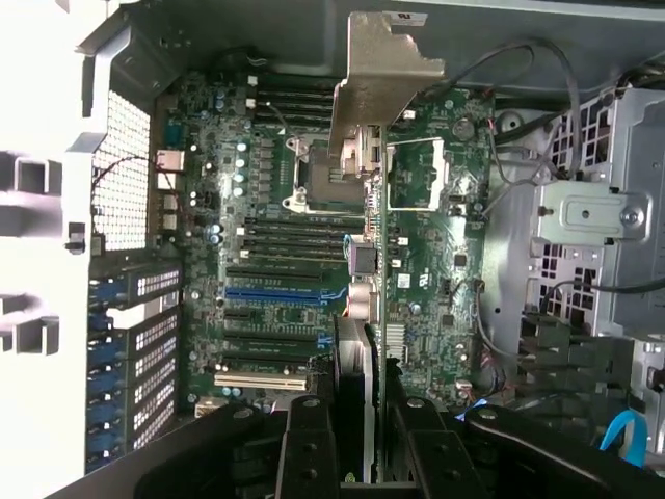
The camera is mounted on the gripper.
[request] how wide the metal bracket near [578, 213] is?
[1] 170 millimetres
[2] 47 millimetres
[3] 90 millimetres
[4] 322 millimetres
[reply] [2] 47 millimetres
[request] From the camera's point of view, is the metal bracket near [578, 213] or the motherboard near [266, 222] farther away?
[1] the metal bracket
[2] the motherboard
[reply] [2] the motherboard
